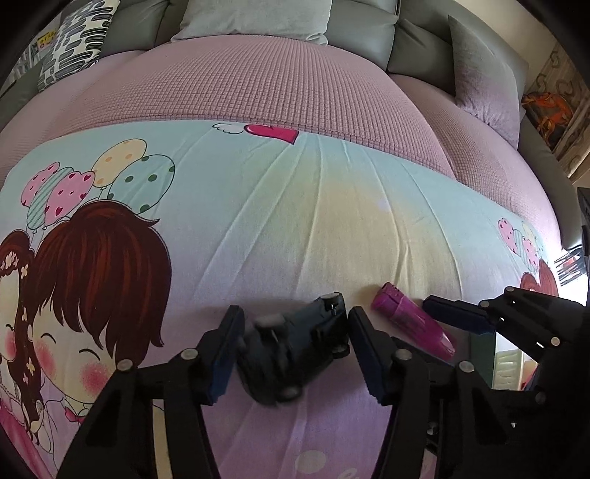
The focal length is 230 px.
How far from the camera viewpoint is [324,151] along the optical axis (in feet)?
0.615

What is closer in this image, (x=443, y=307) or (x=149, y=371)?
(x=149, y=371)

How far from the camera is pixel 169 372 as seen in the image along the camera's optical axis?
64 millimetres

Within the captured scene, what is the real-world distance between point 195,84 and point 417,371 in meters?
0.360

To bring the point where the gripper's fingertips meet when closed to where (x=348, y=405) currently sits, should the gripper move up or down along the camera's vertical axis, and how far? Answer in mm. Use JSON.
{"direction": "down", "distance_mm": 54}

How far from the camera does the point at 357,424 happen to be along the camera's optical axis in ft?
0.341

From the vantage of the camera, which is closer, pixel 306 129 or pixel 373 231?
pixel 373 231

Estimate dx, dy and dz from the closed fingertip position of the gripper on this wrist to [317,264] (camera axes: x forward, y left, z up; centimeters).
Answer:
(0.7, -1.4, 2.8)

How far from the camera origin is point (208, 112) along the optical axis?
20.5 centimetres

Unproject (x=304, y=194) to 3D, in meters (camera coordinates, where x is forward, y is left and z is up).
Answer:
(0.158, -0.007, 0.043)

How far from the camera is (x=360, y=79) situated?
1.016 feet

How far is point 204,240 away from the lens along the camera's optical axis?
12.9cm

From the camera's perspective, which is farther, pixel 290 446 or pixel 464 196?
pixel 464 196

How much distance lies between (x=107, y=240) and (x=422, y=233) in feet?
0.778

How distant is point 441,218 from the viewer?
18.1cm

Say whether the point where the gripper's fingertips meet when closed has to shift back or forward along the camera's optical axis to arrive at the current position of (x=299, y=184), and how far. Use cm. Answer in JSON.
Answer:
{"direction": "forward", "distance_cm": 3.1}

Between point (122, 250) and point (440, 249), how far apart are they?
9.40 inches

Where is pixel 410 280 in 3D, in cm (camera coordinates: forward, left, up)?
(14.6, -8.3, -1.9)

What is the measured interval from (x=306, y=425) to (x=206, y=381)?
7.2 centimetres

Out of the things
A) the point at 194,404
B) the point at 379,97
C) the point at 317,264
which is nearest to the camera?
the point at 194,404

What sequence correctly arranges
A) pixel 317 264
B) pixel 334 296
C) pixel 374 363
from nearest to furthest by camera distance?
pixel 374 363 < pixel 334 296 < pixel 317 264

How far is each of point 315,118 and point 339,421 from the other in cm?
28.1

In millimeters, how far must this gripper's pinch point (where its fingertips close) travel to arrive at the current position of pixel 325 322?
30

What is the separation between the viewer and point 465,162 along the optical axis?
0.305 meters

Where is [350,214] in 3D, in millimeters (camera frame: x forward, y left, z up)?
(159, -40, 28)

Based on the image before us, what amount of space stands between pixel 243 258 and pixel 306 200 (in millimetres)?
62

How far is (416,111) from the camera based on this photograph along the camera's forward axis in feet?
1.056
